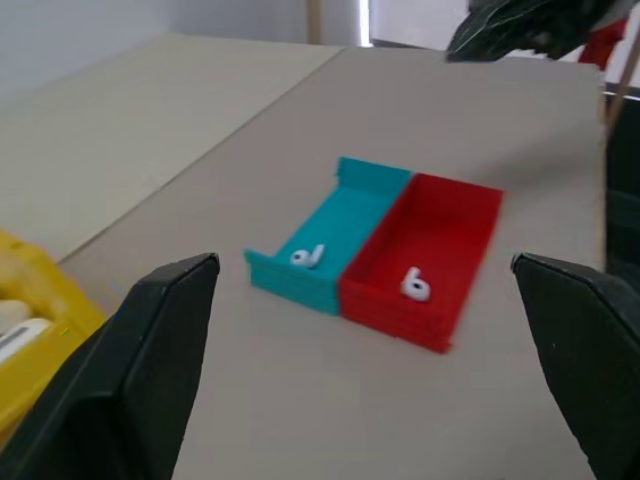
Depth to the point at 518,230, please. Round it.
Approx. 34 centimeters.
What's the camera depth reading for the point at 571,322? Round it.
Approx. 8 centimeters.
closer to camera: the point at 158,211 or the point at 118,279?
The point at 118,279.
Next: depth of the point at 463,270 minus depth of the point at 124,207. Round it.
Approx. -10 centimeters.
